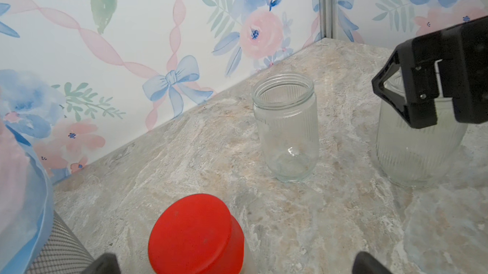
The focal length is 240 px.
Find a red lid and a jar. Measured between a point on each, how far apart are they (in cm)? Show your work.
Red lid: at (196, 238), depth ~ 17.4 cm
Jar: at (286, 106), depth ~ 27.1 cm
Difference in the image plane ~ 12.6 cm
Depth difference = 27.1 - 17.4 = 9.7 cm
Distance = sqrt(difference in the image plane**2 + depth difference**2) = sqrt(12.6**2 + 9.7**2) = 15.9 cm
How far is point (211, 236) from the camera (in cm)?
17.3
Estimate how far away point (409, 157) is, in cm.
27.9
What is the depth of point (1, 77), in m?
0.426
